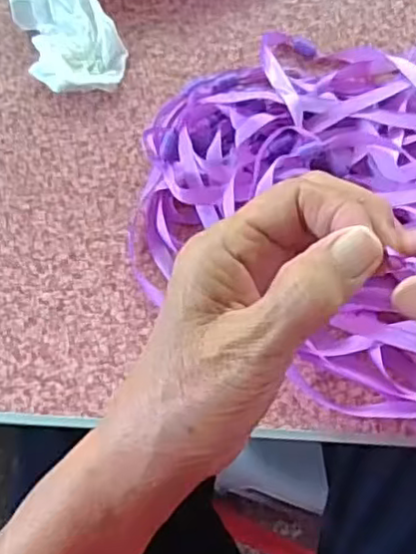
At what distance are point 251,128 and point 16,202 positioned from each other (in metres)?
0.15

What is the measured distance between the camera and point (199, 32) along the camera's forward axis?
420 millimetres

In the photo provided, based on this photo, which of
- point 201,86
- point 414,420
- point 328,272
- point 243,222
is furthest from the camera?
point 201,86

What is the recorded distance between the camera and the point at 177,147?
371mm

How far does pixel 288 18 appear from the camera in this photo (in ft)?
1.38

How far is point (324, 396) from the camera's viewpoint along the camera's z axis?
1.130ft

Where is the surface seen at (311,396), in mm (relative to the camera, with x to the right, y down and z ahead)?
(56, 63, 344)

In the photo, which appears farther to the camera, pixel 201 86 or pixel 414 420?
pixel 201 86

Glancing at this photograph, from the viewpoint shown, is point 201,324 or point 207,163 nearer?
point 201,324

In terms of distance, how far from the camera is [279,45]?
1.351 feet

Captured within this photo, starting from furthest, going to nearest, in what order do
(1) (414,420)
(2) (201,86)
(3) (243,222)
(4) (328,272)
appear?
(2) (201,86) > (1) (414,420) > (3) (243,222) > (4) (328,272)

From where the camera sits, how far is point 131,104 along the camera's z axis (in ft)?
1.33

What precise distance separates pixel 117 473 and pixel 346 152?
0.23 meters

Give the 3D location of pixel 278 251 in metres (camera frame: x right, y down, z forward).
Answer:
(0.027, -0.010, 0.238)

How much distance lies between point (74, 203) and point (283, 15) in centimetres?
18.9

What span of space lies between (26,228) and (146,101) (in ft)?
0.36

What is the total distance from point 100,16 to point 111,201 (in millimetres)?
126

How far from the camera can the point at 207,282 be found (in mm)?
228

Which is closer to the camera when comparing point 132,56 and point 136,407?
point 136,407

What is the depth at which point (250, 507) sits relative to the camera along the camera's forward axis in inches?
39.80

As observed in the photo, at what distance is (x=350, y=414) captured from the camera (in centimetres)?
34.0

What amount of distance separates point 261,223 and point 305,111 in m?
0.16

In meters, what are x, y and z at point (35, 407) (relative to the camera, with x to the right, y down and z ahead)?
(-0.092, 0.069, 0.354)
